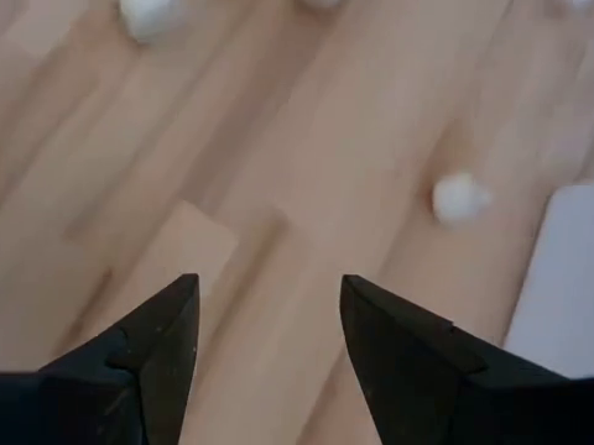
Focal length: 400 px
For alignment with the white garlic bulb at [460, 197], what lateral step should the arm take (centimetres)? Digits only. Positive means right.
14.2
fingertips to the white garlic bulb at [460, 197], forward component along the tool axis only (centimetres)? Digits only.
16.8
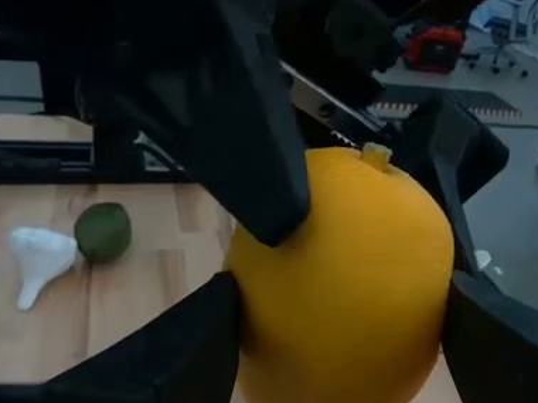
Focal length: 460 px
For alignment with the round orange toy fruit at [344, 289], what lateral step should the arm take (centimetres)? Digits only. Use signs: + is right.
-0.2
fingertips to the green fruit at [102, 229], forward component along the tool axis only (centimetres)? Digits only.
32.1
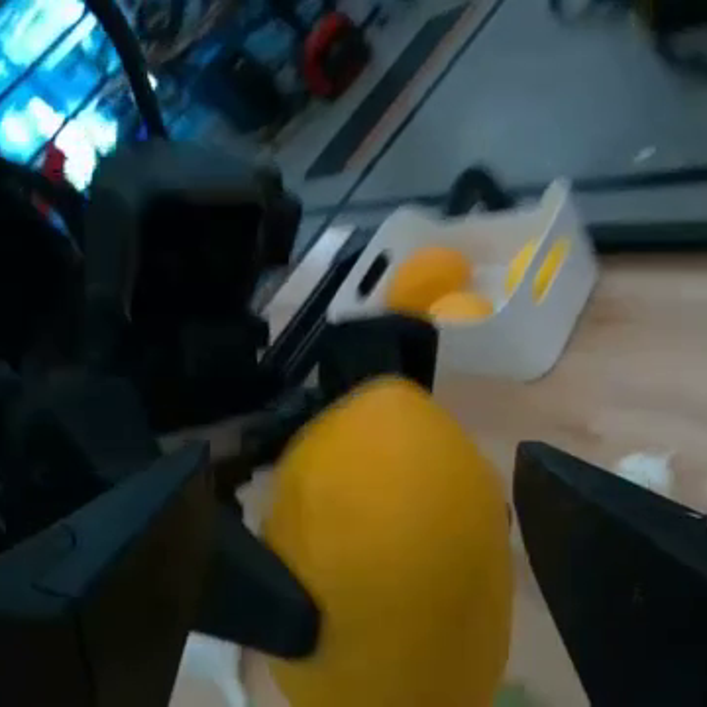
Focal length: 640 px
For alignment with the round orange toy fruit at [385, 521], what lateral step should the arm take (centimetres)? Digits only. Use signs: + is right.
0.4
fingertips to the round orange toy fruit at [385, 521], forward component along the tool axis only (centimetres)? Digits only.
0.7
